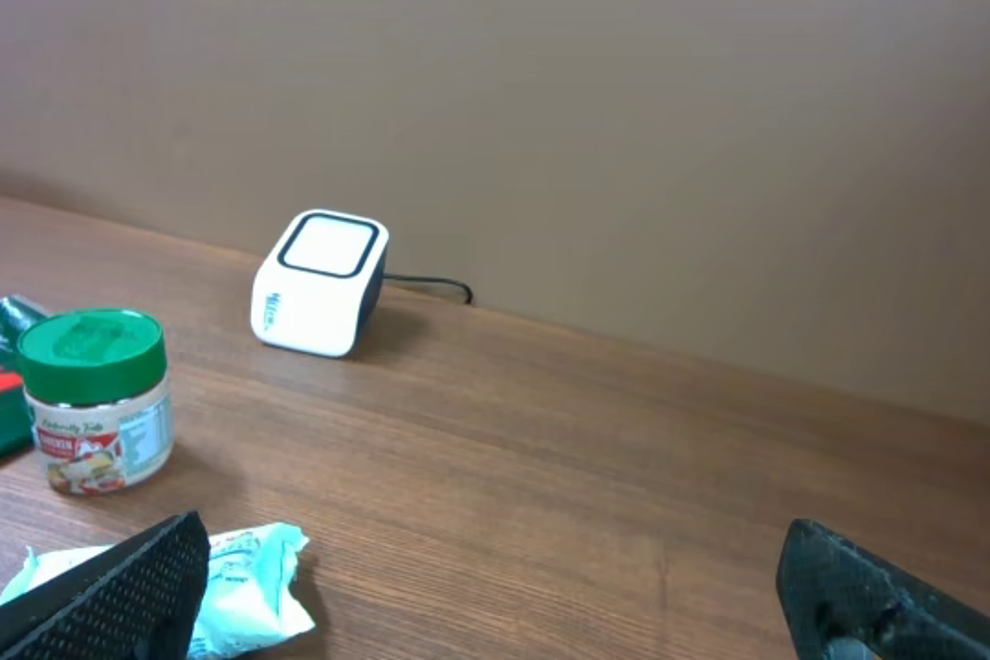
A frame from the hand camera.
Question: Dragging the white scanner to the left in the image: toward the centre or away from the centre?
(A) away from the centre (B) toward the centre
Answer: A

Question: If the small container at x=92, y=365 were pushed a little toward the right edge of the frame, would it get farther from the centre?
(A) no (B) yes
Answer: A

